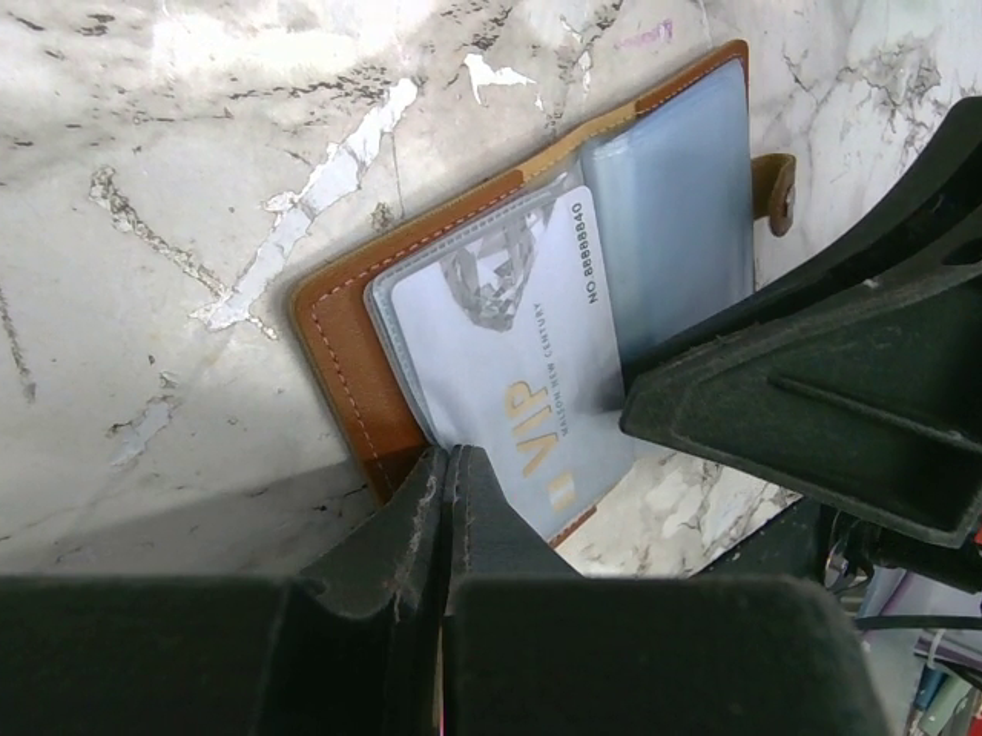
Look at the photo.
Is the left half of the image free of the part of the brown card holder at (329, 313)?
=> no
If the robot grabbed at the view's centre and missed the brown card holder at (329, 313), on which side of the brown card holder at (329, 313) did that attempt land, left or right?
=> right
